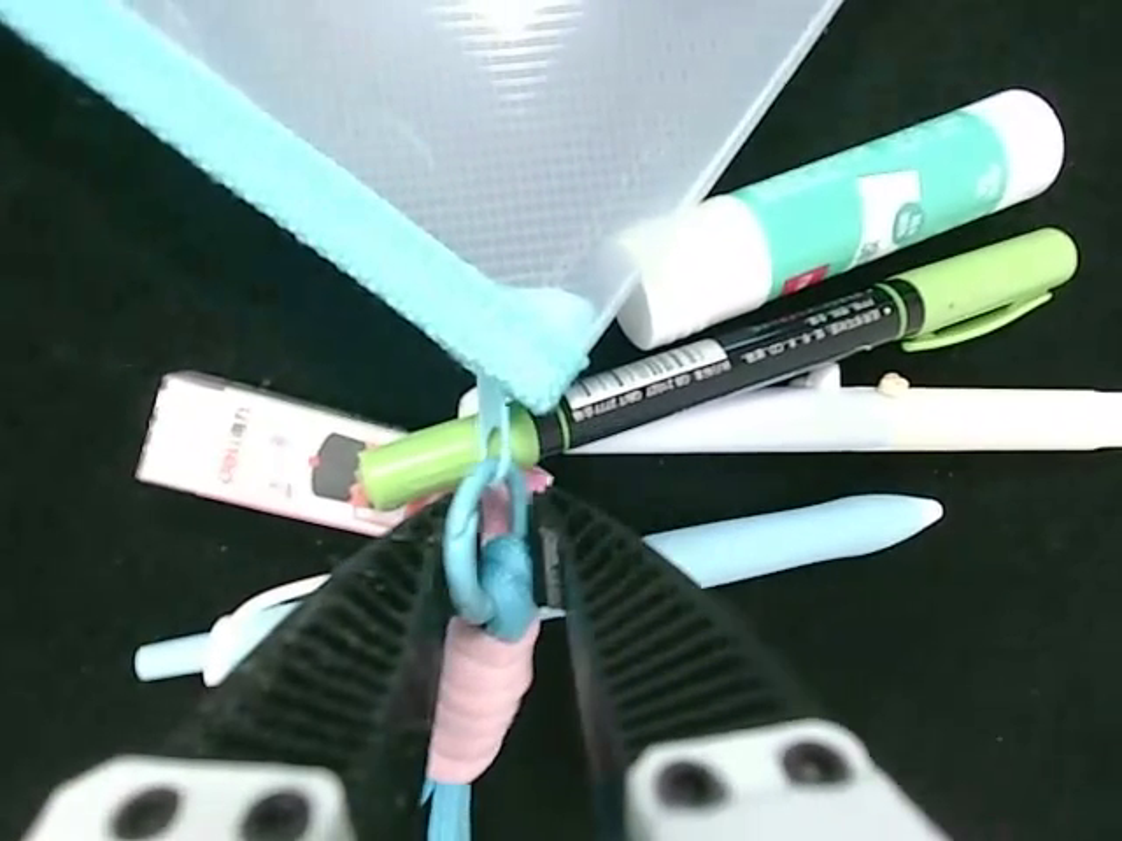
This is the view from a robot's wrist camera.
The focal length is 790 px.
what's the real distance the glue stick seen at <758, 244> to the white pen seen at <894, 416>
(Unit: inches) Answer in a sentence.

Measured point to point, the glue stick seen at <758, 244> and the white pen seen at <894, 416> are 1.8 in apart.

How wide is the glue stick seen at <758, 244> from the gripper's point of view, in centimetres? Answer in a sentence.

In reality, the glue stick seen at <758, 244> is 1.9 cm wide.

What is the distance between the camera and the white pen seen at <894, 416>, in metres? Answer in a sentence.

The white pen seen at <894, 416> has a depth from the camera of 0.151 m.

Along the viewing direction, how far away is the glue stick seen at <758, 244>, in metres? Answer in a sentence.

From where the picture was taken, the glue stick seen at <758, 244> is about 0.133 m away.

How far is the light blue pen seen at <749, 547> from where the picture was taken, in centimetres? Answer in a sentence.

The depth of the light blue pen seen at <749, 547> is 14.9 cm.

